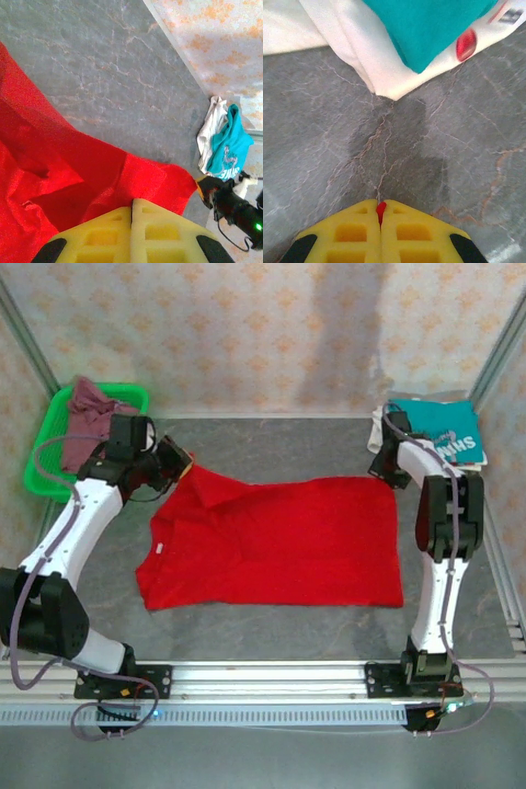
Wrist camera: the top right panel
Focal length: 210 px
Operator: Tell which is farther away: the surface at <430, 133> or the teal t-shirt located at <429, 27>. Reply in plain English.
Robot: I think the surface at <430, 133>.
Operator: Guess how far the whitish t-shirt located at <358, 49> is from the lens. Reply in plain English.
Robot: About 91 mm.
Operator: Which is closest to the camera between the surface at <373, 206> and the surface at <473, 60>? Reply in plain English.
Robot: The surface at <373, 206> is closest.
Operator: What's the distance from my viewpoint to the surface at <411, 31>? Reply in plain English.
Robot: 71 mm or so.
